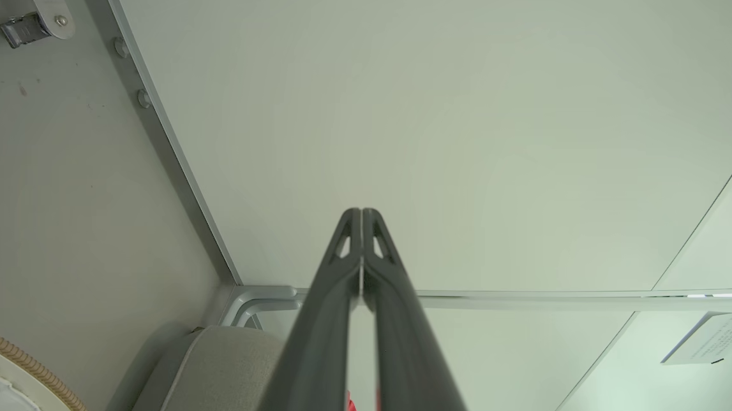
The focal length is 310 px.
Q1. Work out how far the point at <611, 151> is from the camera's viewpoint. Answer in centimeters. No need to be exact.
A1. 57 cm.

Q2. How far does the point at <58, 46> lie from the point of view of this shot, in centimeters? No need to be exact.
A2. 44 cm.

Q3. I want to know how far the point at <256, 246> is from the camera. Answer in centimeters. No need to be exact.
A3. 79 cm.

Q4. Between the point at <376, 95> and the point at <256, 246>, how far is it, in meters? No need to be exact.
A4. 0.49 m.

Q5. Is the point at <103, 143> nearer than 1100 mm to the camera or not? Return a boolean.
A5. True

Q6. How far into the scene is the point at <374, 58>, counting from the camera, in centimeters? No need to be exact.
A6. 51 cm.

